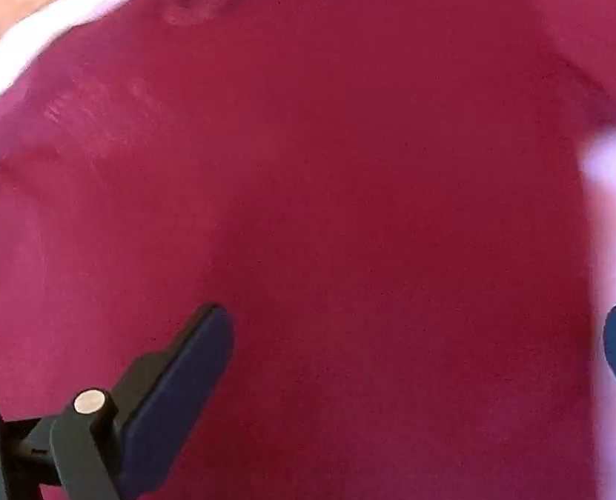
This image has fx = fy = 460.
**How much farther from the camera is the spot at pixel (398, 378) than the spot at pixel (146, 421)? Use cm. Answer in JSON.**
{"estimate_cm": 5.0}

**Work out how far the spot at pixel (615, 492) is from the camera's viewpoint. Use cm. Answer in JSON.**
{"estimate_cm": 9.5}

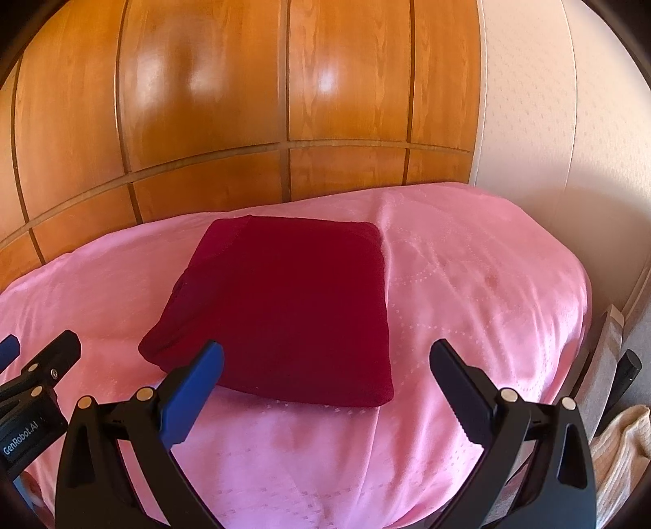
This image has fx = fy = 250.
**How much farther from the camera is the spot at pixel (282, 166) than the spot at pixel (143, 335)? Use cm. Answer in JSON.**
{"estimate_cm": 32.5}

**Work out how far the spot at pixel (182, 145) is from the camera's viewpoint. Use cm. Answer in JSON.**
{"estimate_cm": 45.5}

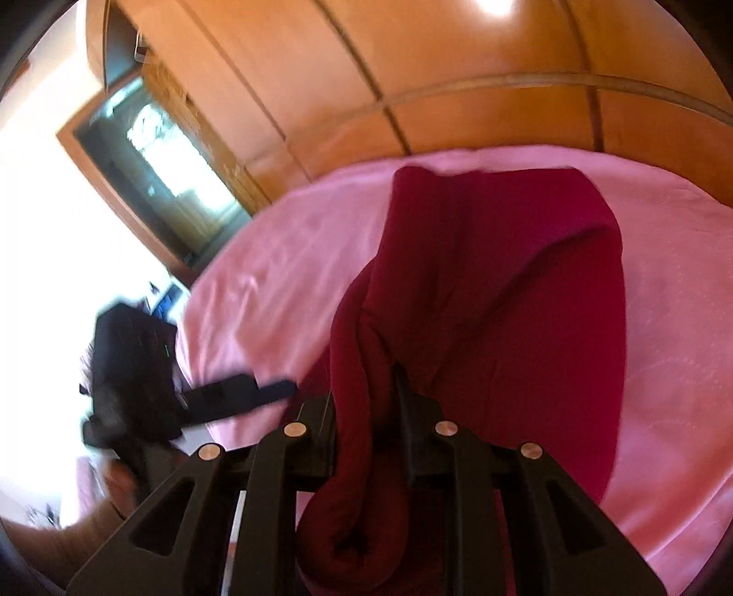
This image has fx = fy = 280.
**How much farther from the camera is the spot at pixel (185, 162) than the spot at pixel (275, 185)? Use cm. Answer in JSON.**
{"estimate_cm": 128.4}

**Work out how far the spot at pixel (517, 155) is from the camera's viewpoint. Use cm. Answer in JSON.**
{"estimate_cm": 34.2}

